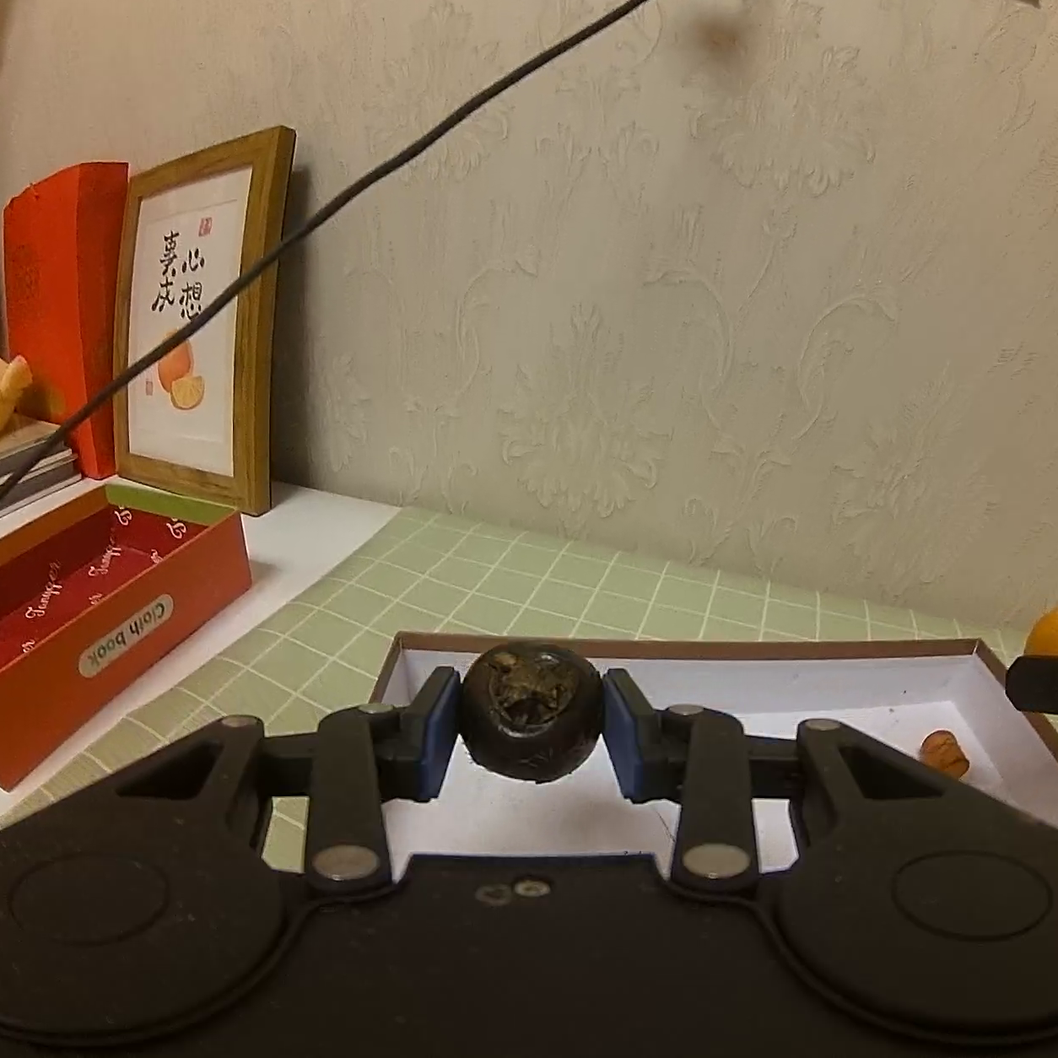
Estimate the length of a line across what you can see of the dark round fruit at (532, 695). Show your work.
Real size ≈ 3.2 cm
Opposite edges: (527, 780), (536, 641)
Size in pixels = √((536 - 527)² + (780 - 641)²) = 139 px
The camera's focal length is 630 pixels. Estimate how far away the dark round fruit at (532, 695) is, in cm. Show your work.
Distance = focal length × real size / size in pixels = 630 × 3.2 / 139 = 14.5 cm
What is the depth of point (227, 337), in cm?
49.2
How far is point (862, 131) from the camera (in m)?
0.317
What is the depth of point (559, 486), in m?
0.506
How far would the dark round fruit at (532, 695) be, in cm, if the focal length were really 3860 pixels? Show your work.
Distance = focal length × real size / size in pixels = 3860 × 3.2 / 139 = 88.9 cm
